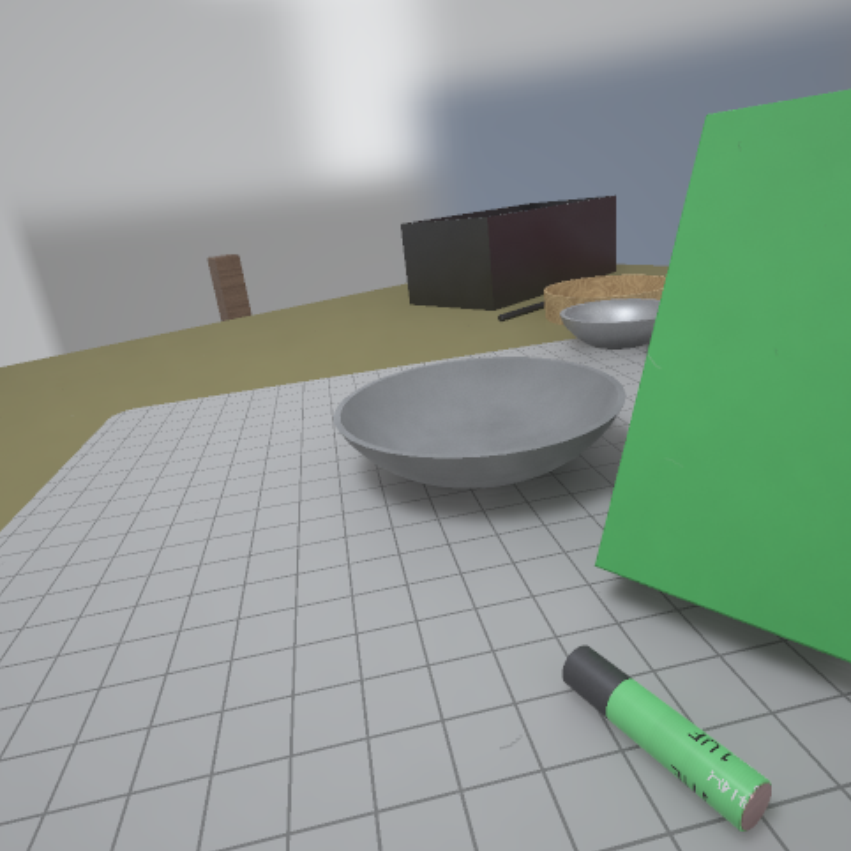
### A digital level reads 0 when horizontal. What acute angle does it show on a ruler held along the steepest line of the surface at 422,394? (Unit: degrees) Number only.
49

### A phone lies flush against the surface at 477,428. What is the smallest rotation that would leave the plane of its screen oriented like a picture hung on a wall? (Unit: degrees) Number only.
88

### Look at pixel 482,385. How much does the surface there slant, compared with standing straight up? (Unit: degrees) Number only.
42

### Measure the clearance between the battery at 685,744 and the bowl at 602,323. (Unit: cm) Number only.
28

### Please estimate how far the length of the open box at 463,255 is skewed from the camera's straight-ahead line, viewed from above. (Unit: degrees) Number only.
49

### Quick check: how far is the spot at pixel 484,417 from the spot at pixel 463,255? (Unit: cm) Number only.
35

